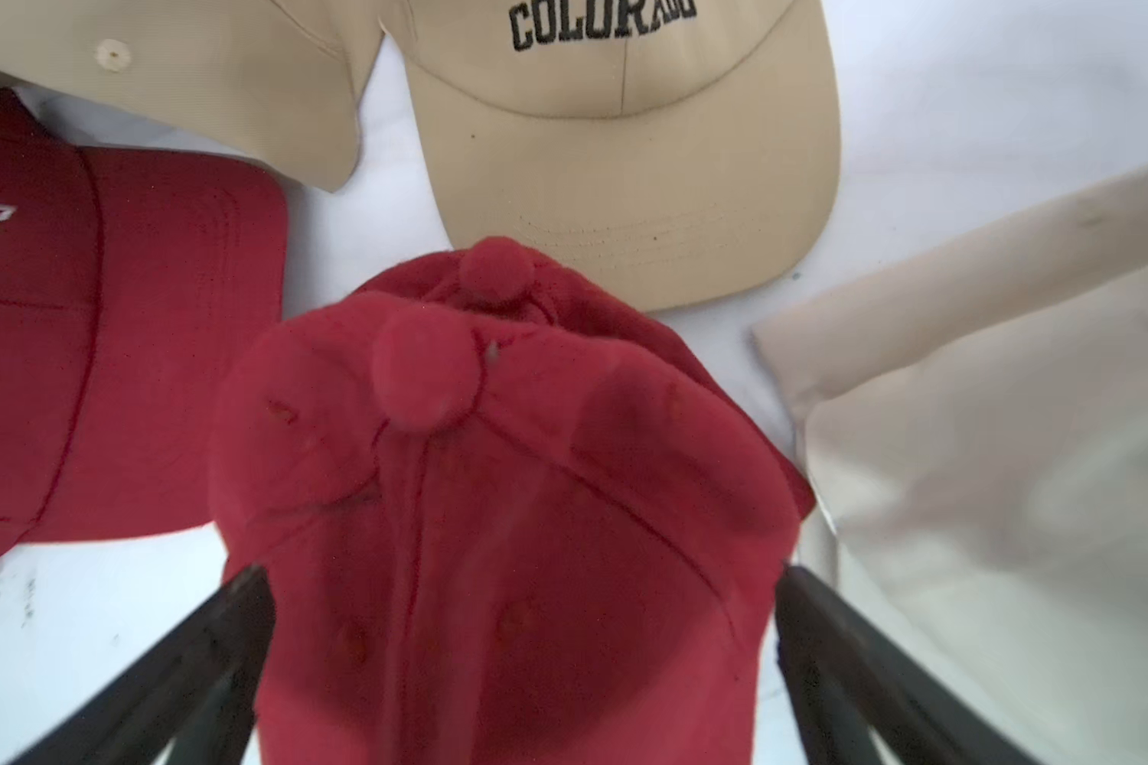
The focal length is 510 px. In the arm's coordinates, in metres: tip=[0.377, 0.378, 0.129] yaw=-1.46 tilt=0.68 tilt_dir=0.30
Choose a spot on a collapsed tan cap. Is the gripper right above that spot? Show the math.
Collapsed tan cap: pixel (601, 15)
Spot straight below the gripper: (564, 507)
Offset right in the picture ≈ 0.018 m
Offset up in the picture ≈ 0.152 m
Picture right, in the arm's axes = (cos(yaw), sin(yaw)) = (cos(-1.46), sin(-1.46)) = (0.111, -0.994)
Picture up, in the arm's axes = (-sin(yaw), cos(yaw)) = (0.994, 0.111)
Move = offset right * picture right + offset up * picture up = 0.018 * (0.111, -0.994) + 0.152 * (0.994, 0.111) = (0.153, -0.001) m
New position = tip + move = (0.377, 0.378) + (0.153, -0.001) = (0.530, 0.377) m
Length of the move = sqrt(0.153^2 + (-0.001)^2) = 0.153 m
Lined up (within 0.02 m)? 0.153 >= 0.02, so no
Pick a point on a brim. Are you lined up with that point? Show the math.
Brim: pixel (678, 200)
Spot straight below the gripper: (564, 507)
Offset right in the picture ≈ 0.046 m
Offset up in the picture ≈ 0.109 m
Picture right, in the arm's axes = (cos(yaw), sin(yaw)) = (cos(-1.46), sin(-1.46)) = (0.111, -0.994)
Picture up, in the arm's axes = (-sin(yaw), cos(yaw)) = (0.994, 0.111)
Move = offset right * picture right + offset up * picture up = 0.046 * (0.111, -0.994) + 0.109 * (0.994, 0.111) = (0.113, -0.034) m
New position = tip + move = (0.377, 0.378) + (0.113, -0.034) = (0.490, 0.344) m
Length of the move = sqrt(0.113^2 + (-0.034)^2) = 0.118 m
Lined up (within 0.02 m)? 0.118 >= 0.02, so no
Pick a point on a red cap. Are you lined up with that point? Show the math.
Red cap: pixel (40, 293)
Spot straight below the gripper: (564, 507)
Offset right in the picture ≈ -0.184 m
Offset up in the picture ≈ 0.071 m
Picture right, in the arm's axes = (cos(yaw), sin(yaw)) = (cos(-1.46), sin(-1.46)) = (0.111, -0.994)
Picture up, in the arm's axes = (-sin(yaw), cos(yaw)) = (0.994, 0.111)
Move = offset right * picture right + offset up * picture up = -0.184 * (0.111, -0.994) + 0.071 * (0.994, 0.111) = (0.050, 0.191) m
New position = tip + move = (0.377, 0.378) + (0.050, 0.191) = (0.427, 0.569) m
Length of the move = sqrt(0.050^2 + 0.191^2) = 0.197 m
Lined up (within 0.02 m)? 0.197 >= 0.02, so no
